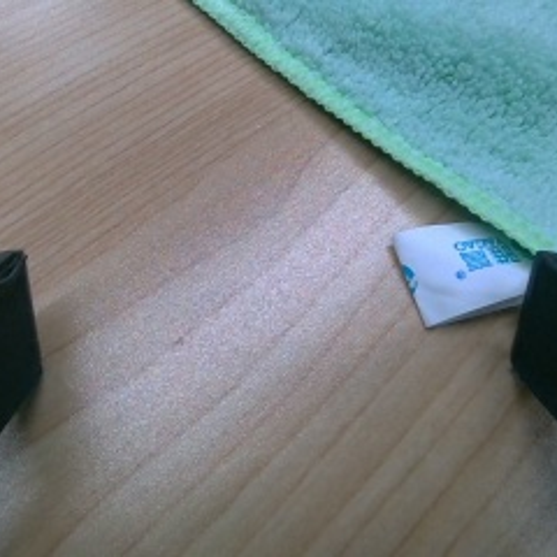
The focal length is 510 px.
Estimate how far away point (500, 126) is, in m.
0.119
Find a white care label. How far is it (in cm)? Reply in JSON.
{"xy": [456, 270], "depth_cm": 10.3}
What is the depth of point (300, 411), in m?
0.094
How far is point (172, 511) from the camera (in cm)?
8.7
